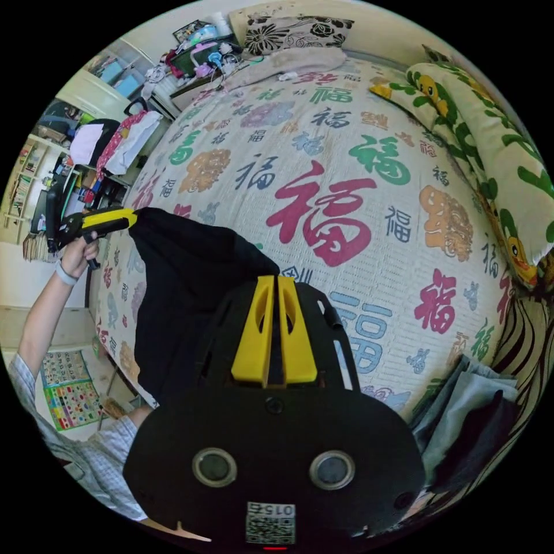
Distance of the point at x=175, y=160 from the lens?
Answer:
0.427 m
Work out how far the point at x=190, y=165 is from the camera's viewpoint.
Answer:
0.398 m
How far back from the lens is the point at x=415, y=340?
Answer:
0.233 m
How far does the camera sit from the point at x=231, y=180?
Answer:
0.346 m
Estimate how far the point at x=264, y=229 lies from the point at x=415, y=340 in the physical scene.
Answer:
0.374 m
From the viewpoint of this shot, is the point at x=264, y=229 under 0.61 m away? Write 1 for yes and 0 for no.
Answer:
1
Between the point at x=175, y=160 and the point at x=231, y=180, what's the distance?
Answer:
0.339 m
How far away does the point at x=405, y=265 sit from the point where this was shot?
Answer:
0.249 m
